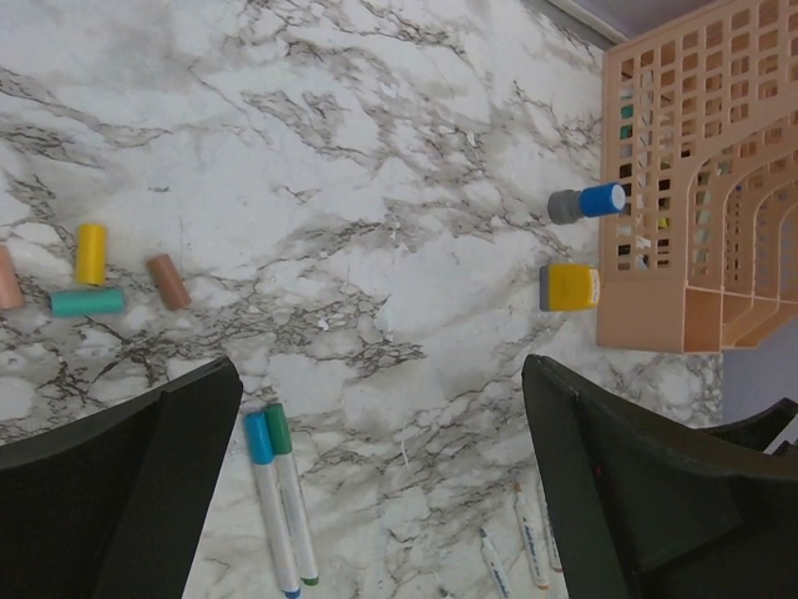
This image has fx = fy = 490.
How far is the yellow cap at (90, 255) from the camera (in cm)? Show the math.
Real span ≈ 3.0 cm
Edge pixels: (90, 283), (91, 223)
Span in pixels = sqrt((91 - 90)^2 + (283 - 223)^2) = 60 px
Depth = focal length * real span / span in pixels = 490 * 3.0 / 60 = 24.5 cm
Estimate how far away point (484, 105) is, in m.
0.419
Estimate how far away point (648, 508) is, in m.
0.076
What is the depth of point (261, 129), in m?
0.305
